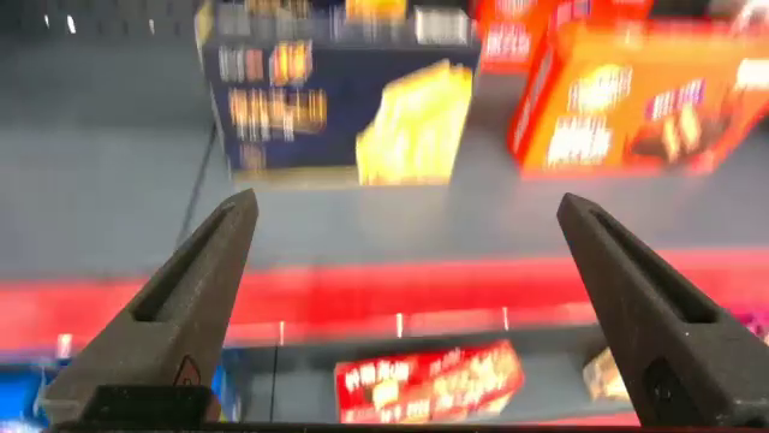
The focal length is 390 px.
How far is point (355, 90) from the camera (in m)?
0.267
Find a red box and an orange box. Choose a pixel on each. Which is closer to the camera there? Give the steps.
Red box: at (417, 389), depth ≈ 51.9 cm
Orange box: at (644, 100), depth ≈ 29.6 cm
Comparison: 29.6 < 51.9
Closer to the camera: orange box
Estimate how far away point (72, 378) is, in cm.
6.3
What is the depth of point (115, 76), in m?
0.379
